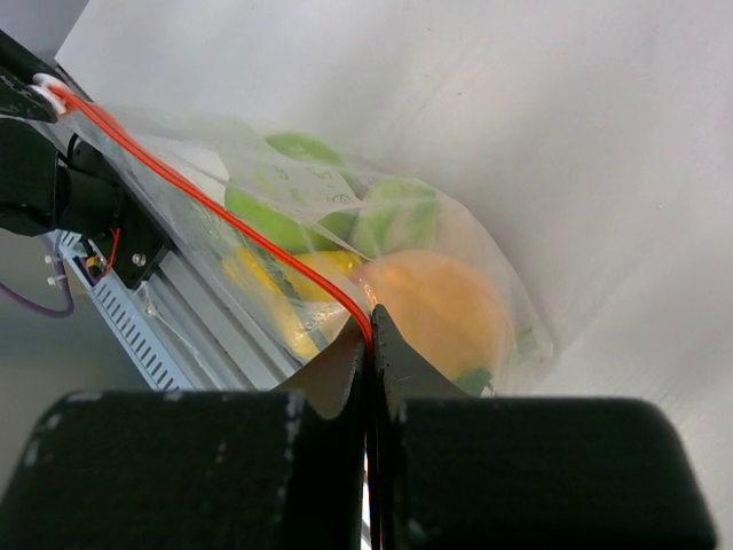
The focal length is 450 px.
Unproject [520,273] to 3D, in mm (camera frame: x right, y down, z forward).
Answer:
(110, -4, 330)

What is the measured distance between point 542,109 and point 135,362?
45.1 cm

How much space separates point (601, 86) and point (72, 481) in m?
0.380

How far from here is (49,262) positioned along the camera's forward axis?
52.5 centimetres

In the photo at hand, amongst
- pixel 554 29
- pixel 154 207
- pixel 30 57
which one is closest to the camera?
pixel 30 57

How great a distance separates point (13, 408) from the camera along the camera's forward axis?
0.520 meters

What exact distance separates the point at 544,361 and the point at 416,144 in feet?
0.653

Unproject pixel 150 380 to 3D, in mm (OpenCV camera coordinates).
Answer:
(-224, 104, 451)

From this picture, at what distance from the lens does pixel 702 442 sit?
275 millimetres

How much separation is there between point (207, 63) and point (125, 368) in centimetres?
33.8

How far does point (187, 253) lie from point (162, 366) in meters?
0.116

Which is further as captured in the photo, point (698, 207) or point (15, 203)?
point (15, 203)

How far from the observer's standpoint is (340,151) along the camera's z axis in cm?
40.2

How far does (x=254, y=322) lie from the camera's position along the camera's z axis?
0.415 metres

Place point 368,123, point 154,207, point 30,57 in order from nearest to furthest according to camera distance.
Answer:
point 30,57 → point 368,123 → point 154,207

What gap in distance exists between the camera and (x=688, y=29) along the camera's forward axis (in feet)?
1.006

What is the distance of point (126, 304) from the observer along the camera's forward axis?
476 millimetres

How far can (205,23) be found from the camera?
49.1cm

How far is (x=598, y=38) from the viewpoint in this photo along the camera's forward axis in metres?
0.329

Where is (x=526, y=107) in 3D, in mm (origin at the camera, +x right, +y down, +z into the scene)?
(119, -132, 343)

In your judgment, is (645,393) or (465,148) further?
(465,148)

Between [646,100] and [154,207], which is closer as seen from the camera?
[646,100]

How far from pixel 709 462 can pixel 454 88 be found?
318 mm
